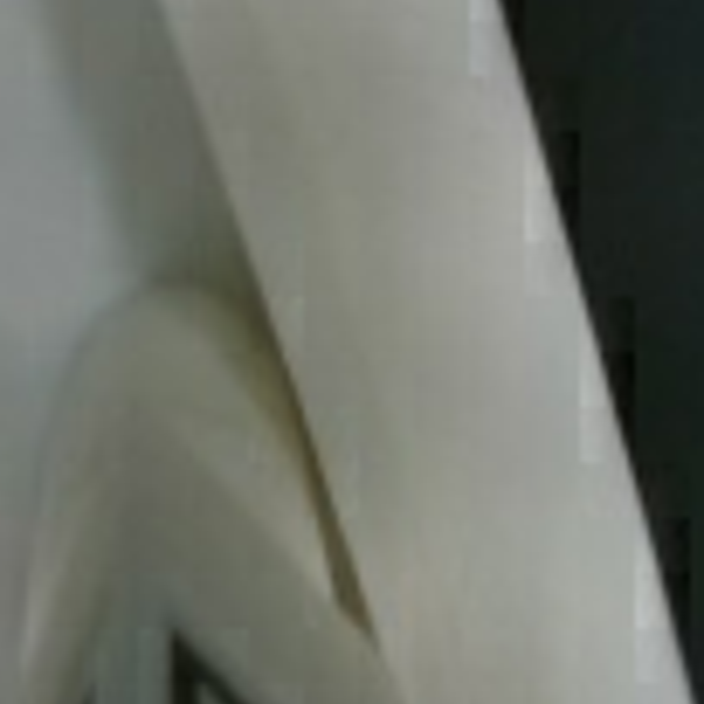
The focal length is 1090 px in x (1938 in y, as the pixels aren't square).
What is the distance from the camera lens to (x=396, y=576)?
4.46 inches

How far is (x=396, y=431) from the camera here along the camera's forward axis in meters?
0.110

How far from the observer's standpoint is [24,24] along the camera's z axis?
0.121m

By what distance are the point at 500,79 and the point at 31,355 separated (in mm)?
59

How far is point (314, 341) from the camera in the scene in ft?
0.350

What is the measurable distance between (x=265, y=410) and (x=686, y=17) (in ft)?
0.192

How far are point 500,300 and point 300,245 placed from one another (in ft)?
0.066

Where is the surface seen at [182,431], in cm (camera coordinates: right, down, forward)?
(-1.6, 0.4, 10.5)

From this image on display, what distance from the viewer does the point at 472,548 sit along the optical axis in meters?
0.114

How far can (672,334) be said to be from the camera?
0.144m

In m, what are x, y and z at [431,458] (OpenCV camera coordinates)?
(0.008, 0.006, 0.111)

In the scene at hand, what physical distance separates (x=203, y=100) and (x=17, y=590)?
5.3 cm

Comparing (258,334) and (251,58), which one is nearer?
(251,58)

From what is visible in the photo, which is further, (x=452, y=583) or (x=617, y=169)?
(x=617, y=169)

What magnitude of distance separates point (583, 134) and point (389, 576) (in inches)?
1.71

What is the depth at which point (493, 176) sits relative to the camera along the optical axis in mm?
107

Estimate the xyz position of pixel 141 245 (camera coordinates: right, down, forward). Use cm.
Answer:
(-2.5, -0.7, 12.8)

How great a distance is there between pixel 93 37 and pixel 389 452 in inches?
1.73

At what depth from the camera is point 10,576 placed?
13.3 centimetres

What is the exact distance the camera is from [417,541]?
113mm
